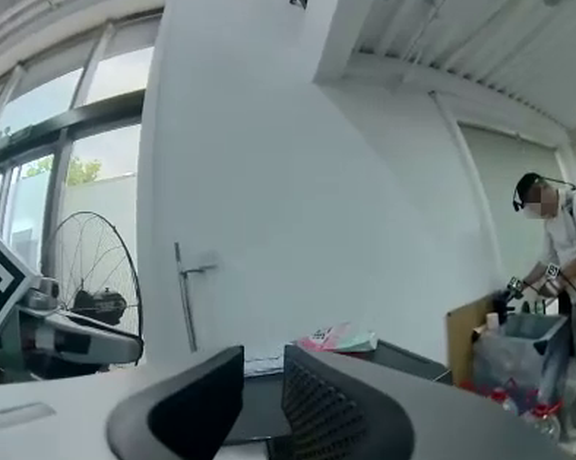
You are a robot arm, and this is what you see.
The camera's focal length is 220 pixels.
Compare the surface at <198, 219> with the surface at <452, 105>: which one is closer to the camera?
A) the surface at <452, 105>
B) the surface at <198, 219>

B

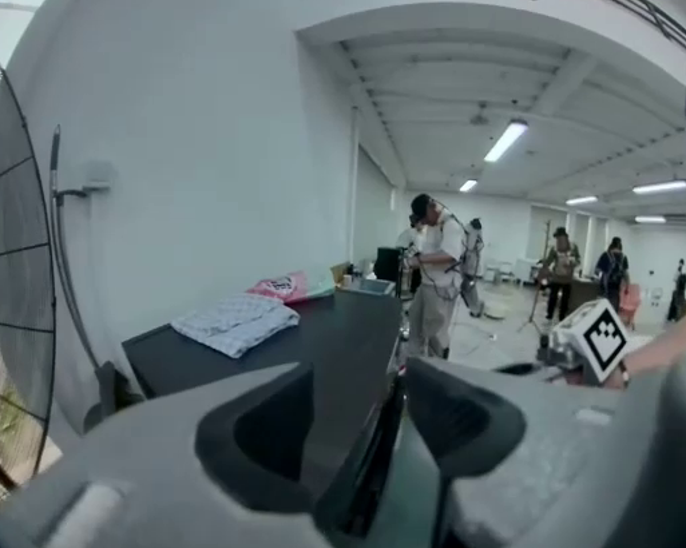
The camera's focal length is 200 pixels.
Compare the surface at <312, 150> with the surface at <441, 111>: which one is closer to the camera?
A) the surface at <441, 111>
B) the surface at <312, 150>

B

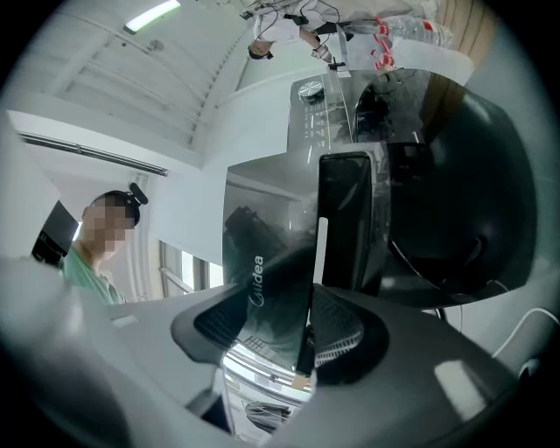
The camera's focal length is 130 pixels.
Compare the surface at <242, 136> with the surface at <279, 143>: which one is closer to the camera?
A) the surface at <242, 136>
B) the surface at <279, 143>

B

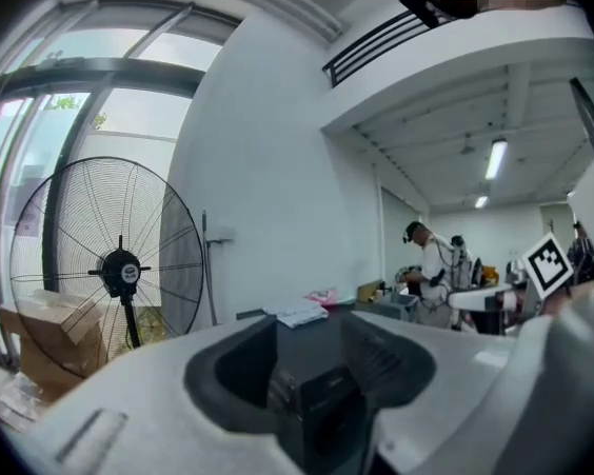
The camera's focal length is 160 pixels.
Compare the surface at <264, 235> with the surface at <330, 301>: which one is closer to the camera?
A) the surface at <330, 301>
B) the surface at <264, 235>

A

